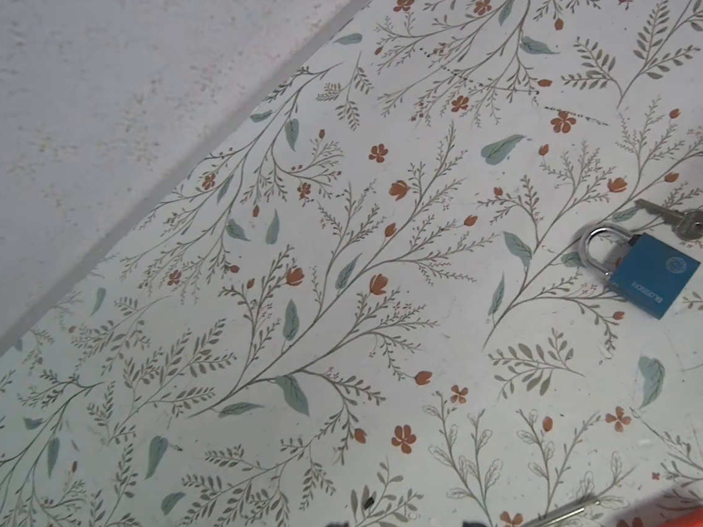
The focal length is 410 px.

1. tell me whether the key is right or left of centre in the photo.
right
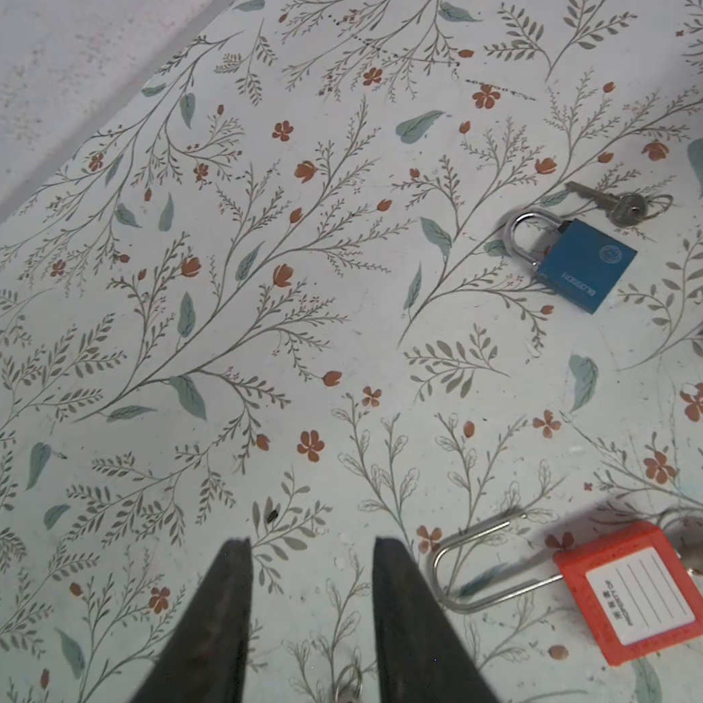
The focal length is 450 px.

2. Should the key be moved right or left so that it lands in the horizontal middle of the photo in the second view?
left
